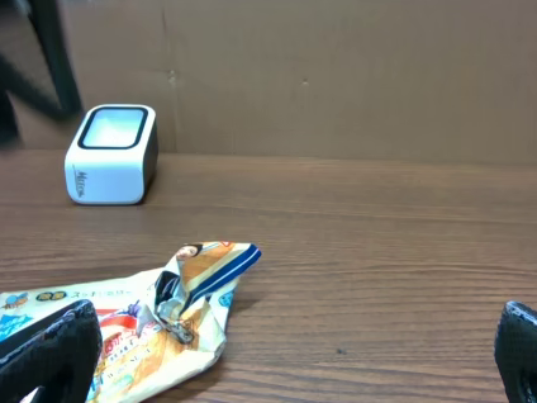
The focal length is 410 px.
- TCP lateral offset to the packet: 3.6 inches to the left
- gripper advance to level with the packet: 5.6 inches
